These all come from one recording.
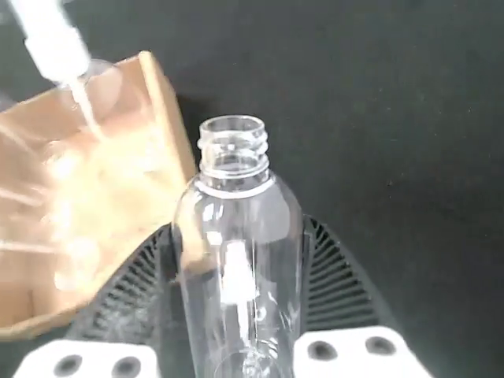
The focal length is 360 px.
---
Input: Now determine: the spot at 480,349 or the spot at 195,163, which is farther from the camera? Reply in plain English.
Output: I think the spot at 195,163.
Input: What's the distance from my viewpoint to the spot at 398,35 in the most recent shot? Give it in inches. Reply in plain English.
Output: It's about 11.0 inches away.
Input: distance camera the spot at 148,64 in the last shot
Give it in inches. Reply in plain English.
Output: 10.0 inches, roughly.
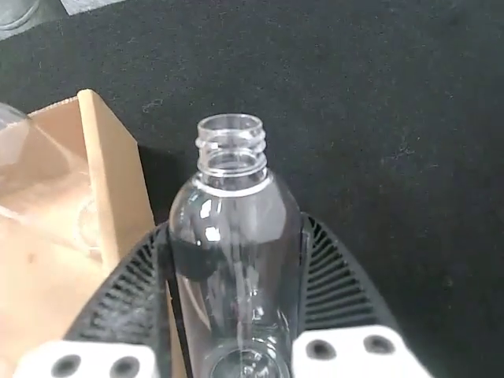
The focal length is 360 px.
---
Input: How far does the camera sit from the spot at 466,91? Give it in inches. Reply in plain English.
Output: It's about 7.8 inches away.
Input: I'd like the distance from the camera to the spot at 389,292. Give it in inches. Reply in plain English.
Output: 6.5 inches or so.
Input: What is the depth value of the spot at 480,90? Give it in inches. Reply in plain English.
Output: Depth: 7.7 inches.
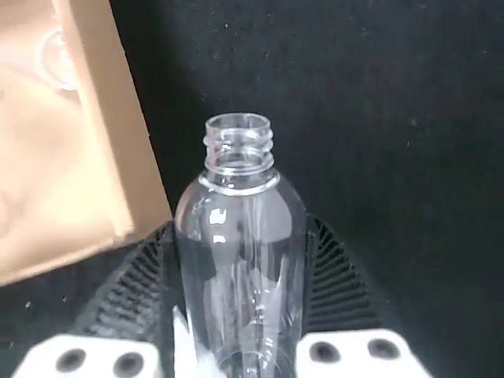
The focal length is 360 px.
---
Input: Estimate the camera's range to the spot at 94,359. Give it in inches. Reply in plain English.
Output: Looks like 3.0 inches.
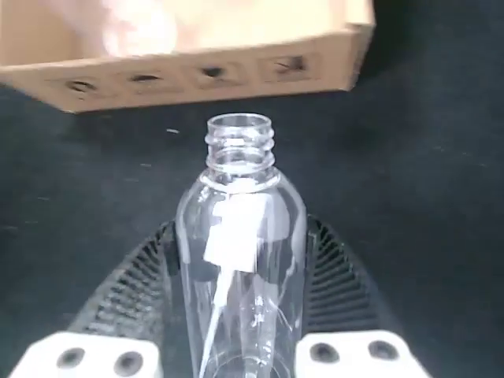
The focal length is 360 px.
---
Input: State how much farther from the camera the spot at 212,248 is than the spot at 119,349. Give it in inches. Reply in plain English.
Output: 1.2 inches behind.
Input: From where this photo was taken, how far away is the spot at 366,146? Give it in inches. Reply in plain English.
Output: Depth: 6.6 inches.
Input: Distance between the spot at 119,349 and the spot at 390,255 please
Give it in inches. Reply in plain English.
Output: ~4.7 inches
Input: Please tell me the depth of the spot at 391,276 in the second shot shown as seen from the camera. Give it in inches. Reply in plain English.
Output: It's about 6.6 inches away.
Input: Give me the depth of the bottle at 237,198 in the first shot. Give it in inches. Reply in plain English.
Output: Close to 4.3 inches.
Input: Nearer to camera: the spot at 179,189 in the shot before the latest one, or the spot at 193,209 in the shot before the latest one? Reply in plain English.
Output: Going with the spot at 193,209 in the shot before the latest one.
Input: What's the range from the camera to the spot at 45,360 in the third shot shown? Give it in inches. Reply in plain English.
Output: 3.0 inches from the camera.
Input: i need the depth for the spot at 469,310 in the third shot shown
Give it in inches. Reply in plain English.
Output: Maybe 6.2 inches.
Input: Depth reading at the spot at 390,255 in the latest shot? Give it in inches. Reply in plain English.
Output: The spot at 390,255 in the latest shot sits about 6.2 inches away.
